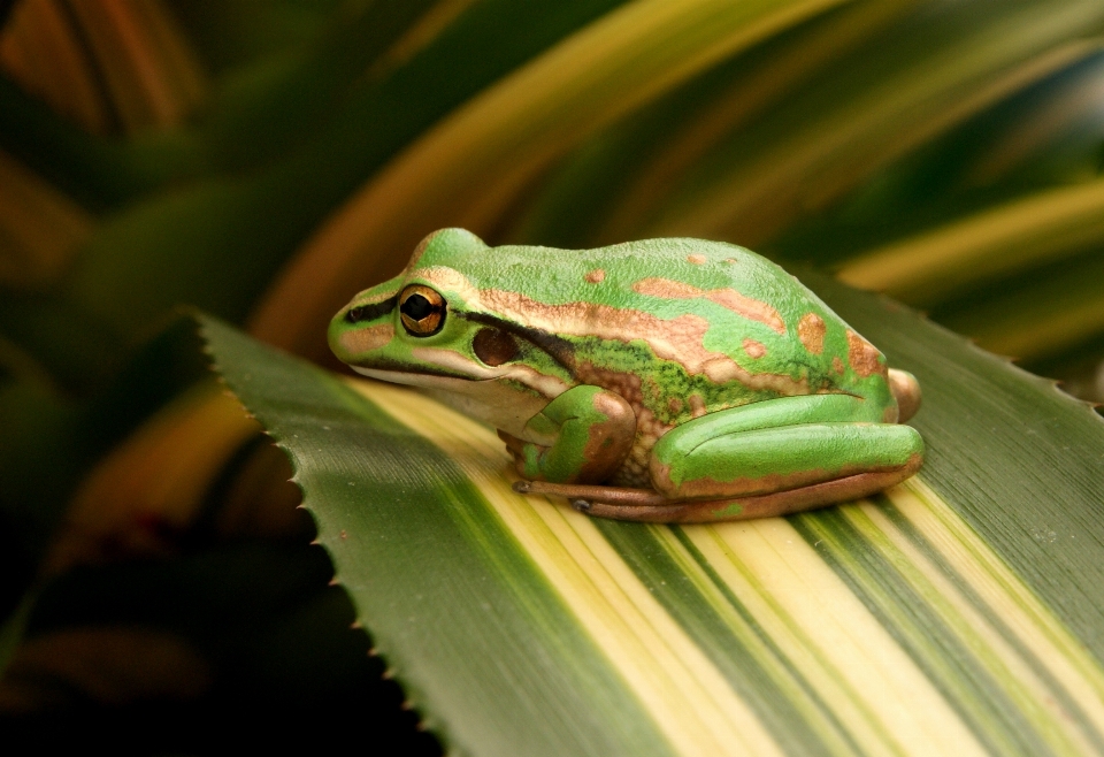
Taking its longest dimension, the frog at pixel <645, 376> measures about 2.5 inches.
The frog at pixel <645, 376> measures 1.2 inches across.
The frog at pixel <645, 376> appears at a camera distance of 5.6 inches.
